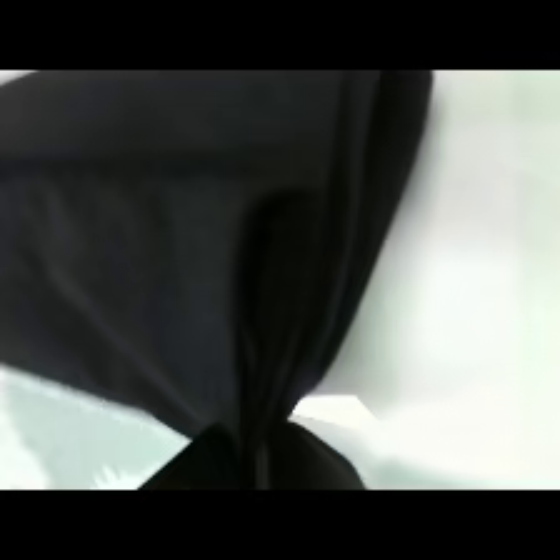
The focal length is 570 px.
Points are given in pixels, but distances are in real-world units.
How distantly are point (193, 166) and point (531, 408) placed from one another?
0.462ft

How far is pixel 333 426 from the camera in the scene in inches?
9.64

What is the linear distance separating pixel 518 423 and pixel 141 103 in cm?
17.2

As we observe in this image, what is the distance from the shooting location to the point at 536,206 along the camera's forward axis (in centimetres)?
15.8

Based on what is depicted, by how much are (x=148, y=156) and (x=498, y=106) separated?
0.393ft

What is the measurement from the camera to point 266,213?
0.660 ft

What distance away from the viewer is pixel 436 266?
183mm

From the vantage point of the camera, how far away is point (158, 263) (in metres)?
0.232

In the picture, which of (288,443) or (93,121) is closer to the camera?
(288,443)

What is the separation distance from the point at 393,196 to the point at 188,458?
101 millimetres

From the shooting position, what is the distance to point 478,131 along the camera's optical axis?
15.9 centimetres

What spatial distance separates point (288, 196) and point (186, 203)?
0.136 ft

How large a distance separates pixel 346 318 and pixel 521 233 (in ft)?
0.221

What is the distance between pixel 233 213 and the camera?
20.6 cm

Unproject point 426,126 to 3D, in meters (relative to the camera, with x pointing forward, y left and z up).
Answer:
(0.165, -0.053, 0.053)

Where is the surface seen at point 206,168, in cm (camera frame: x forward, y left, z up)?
(20.4, 1.3, 5.1)

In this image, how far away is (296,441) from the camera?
0.526 ft

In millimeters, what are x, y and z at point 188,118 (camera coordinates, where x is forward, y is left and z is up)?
(199, 19, 67)

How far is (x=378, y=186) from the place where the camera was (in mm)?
180

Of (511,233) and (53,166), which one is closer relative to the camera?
(511,233)
